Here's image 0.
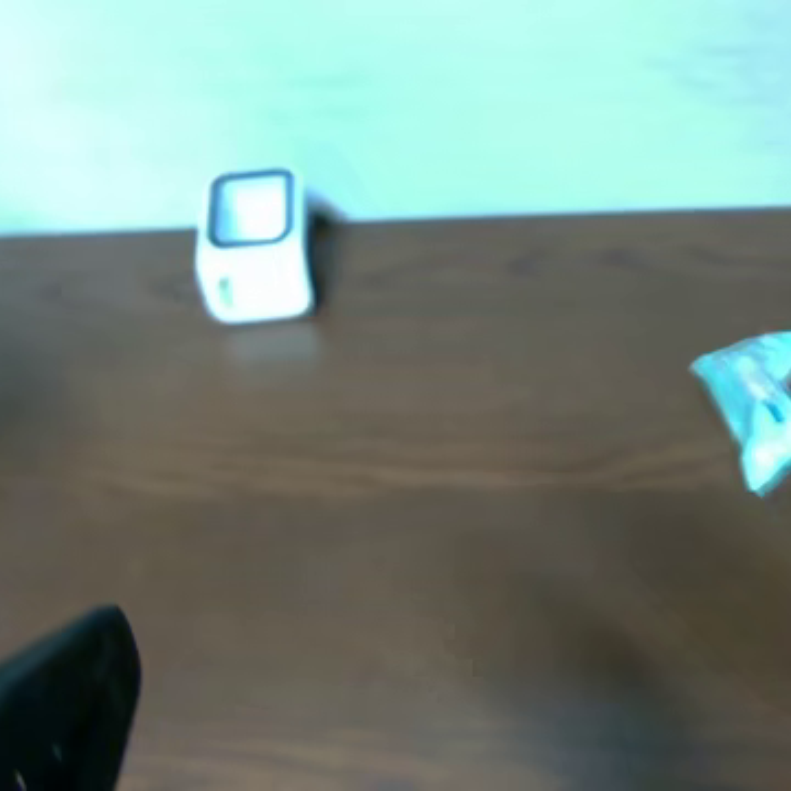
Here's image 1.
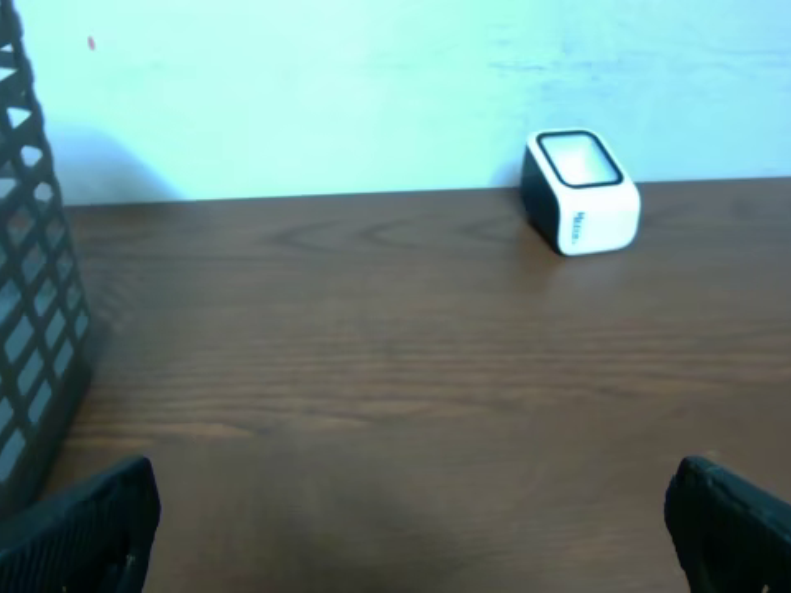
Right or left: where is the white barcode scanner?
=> right
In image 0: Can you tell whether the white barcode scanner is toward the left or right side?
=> left
